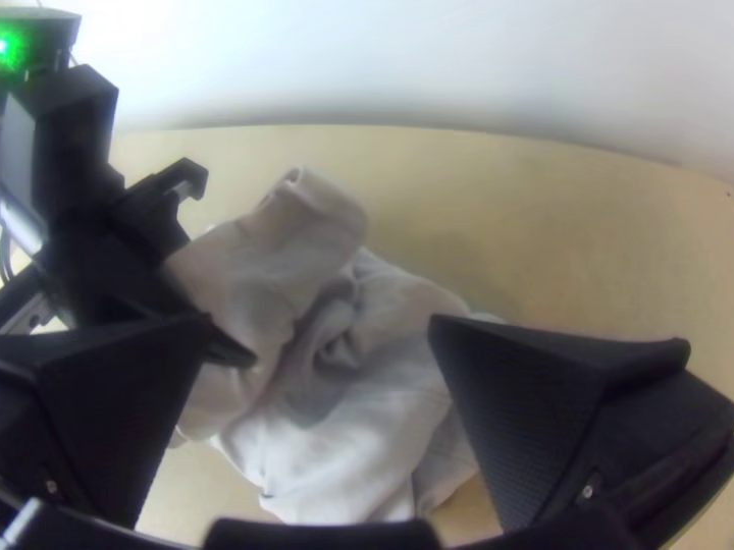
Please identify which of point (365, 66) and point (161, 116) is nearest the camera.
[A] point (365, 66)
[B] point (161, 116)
[A]
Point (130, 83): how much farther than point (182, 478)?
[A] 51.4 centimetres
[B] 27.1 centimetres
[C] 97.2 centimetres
[A]
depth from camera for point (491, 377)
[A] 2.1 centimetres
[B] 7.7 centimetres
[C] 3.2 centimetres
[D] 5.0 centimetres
[B]
